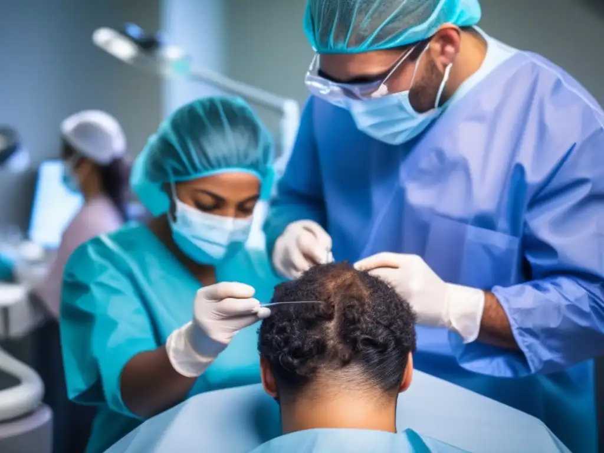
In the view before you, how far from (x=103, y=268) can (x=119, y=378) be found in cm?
21

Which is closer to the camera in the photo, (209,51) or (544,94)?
(544,94)

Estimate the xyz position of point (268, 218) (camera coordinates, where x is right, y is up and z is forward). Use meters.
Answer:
(-0.07, 0.02, 1.49)

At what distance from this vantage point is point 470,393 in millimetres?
1177

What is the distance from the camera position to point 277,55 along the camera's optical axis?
5.32ft

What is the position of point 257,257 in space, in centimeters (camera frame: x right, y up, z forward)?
(-9, -7, 144)

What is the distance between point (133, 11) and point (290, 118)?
0.59m

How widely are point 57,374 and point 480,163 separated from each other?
979 mm

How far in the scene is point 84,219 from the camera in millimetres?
1821

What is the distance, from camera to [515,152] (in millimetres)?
1166

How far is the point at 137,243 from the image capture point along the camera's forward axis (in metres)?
1.29

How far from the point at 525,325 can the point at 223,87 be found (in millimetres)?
1016

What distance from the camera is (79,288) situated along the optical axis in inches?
47.2

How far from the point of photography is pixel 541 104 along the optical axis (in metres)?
1.17

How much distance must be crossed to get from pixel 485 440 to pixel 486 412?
0.07 m

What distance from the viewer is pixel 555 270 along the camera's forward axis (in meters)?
1.14

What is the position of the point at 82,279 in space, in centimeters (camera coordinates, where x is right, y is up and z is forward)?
(-39, -9, 119)

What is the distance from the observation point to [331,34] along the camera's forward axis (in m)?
1.13

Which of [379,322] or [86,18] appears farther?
[86,18]

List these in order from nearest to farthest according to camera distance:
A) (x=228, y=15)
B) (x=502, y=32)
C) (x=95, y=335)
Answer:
(x=95, y=335)
(x=502, y=32)
(x=228, y=15)

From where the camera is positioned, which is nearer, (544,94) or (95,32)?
(544,94)

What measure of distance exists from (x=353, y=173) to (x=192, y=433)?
0.59 metres

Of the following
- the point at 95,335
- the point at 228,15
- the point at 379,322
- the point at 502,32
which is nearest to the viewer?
the point at 379,322
